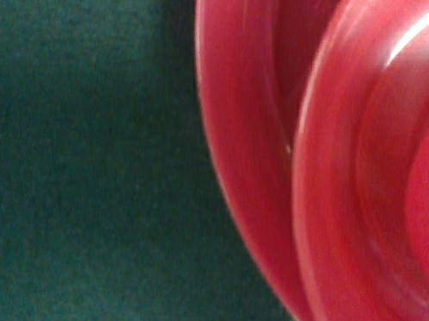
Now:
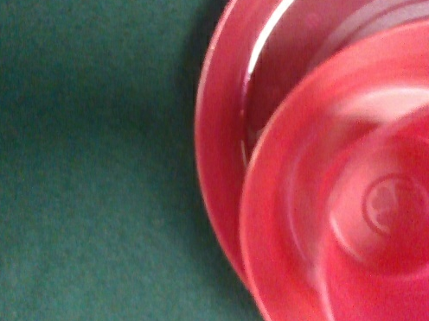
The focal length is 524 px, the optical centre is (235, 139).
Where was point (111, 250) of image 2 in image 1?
[73, 270]
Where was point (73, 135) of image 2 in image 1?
[4, 90]
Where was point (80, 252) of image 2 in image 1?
[25, 275]
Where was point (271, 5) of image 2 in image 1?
out of view
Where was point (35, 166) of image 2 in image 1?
out of view
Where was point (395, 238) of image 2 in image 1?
out of view
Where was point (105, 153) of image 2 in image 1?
[56, 116]
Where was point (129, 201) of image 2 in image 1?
[97, 191]
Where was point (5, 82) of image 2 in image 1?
out of view
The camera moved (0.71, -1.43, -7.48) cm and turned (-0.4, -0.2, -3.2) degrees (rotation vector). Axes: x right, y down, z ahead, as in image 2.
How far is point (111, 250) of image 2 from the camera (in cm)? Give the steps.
Match in image 1: (73, 270)
Lens distortion: small
Corrected for the turn = (73, 270) rotated by (0.4, 0.2, 3.2) degrees = (68, 257)
Parallax in x = 68 - 111 = -43 px
Pixels from centre = 68 - 235 = -167 px
Depth = (focal length · move right - pixels from centre · move ahead) / parallax = (524 · 0.71 - (-167) · (-7.48)) / (-43) = (372.04 - 1249.16) / (-43) = -877.12 / (-43) = 20.4 cm
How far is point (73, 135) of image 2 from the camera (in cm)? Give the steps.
Match in image 1: (4, 90)
Lens distortion: small
Corrected for the turn = (4, 90) rotated by (0.4, 0.2, 3.2) degrees = (9, 74)
Parallax in x = 9 - 73 = -64 px
Pixels from centre = 9 - 235 = -226 px
Depth = (focal length · move right - pixels from centre · move ahead) / parallax = (524 · 0.71 - (-226) · (-7.48)) / (-64) = (372.04 - 1690.48) / (-64) = -1318.44 / (-64) = 20.6 cm
